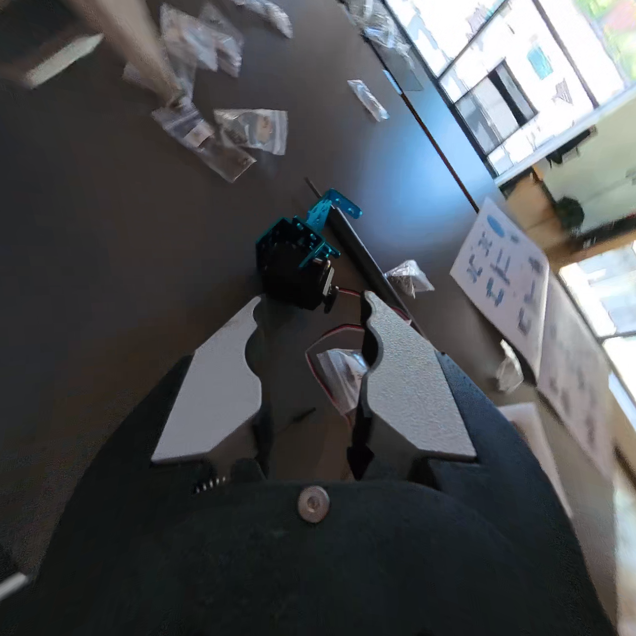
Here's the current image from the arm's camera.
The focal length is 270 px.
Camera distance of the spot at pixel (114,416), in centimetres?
12.7 cm
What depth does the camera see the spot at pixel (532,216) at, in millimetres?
4261 mm
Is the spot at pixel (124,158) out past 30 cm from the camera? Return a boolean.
False
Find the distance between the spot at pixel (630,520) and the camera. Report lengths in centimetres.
289.1 cm
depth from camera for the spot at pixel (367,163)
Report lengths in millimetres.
316 mm
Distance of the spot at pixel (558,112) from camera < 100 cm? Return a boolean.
False
